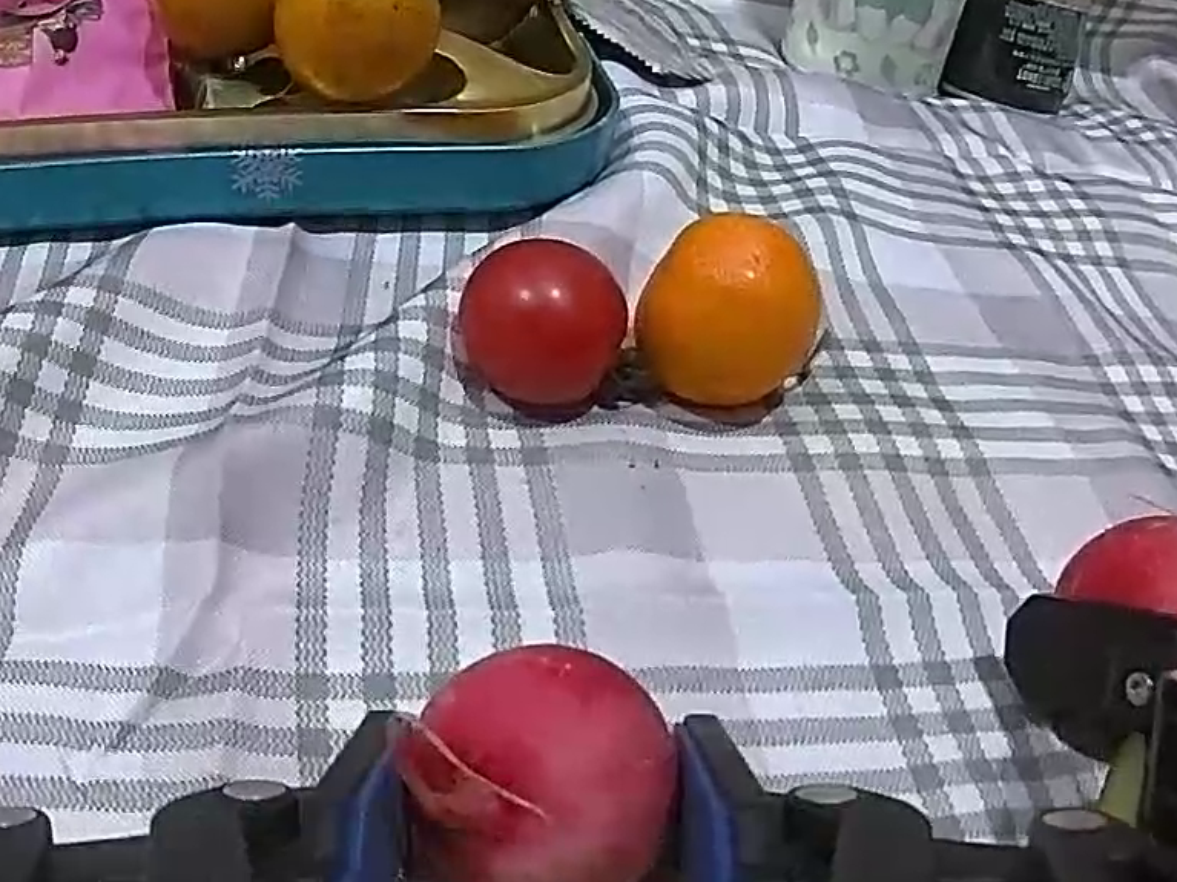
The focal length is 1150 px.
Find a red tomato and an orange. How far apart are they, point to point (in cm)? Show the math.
Red tomato: at (545, 318), depth ≈ 22.2 cm
Orange: at (729, 307), depth ≈ 22.4 cm
Offset across the image ≈ 3.7 cm
Depth offset = 22.4 - 22.2 = 0.2 cm
Total distance = √(offset across the image² + depth offset²) = √(3.7² + 0.2²) = 3.7 cm
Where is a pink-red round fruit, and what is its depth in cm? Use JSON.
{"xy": [542, 778], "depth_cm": 13.3}
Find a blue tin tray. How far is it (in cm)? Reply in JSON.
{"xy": [82, 187], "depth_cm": 24.6}
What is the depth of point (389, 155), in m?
0.259
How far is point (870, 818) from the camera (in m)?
0.099
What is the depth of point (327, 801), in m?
0.115
